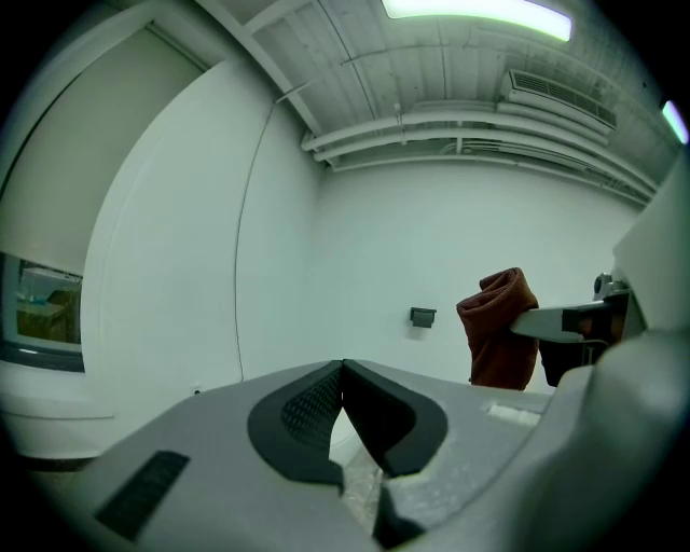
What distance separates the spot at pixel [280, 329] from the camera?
132 centimeters.
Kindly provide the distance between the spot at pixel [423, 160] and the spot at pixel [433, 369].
Approximately 188 centimeters.
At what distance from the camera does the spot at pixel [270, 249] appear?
Depth: 120 centimeters.
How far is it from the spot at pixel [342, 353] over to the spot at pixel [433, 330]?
Around 77 centimeters, point to point.
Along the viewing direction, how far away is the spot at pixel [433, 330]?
It's about 109 centimeters away.
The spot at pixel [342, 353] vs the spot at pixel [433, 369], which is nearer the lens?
Looks like the spot at pixel [433, 369].
